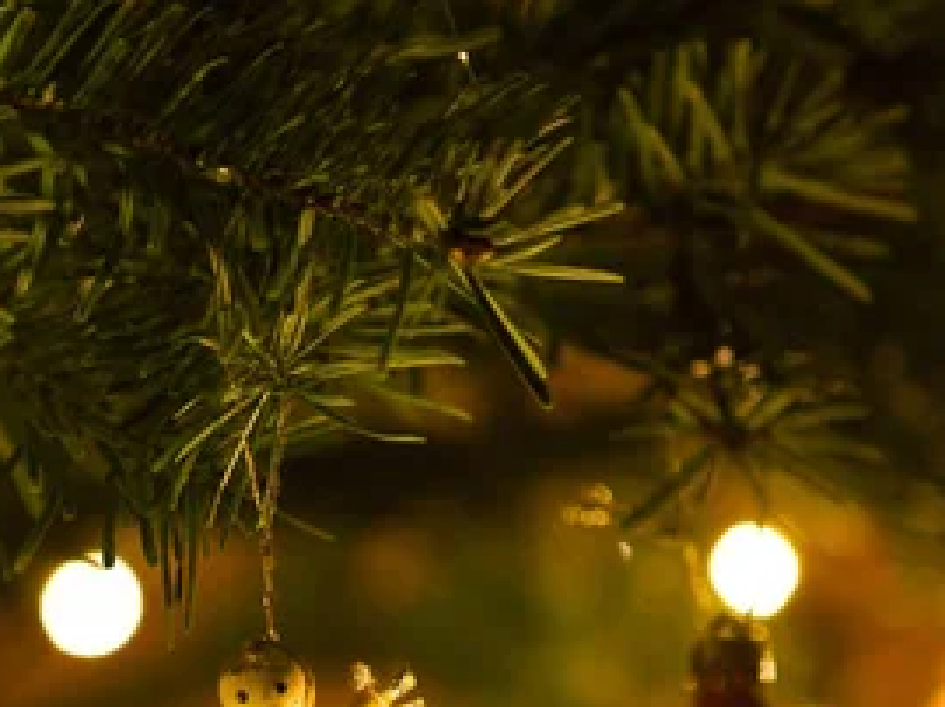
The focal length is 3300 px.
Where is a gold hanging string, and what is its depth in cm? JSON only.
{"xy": [267, 526], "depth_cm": 52.5}
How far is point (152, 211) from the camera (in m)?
0.52
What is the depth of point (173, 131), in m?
0.51
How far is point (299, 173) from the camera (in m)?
0.51
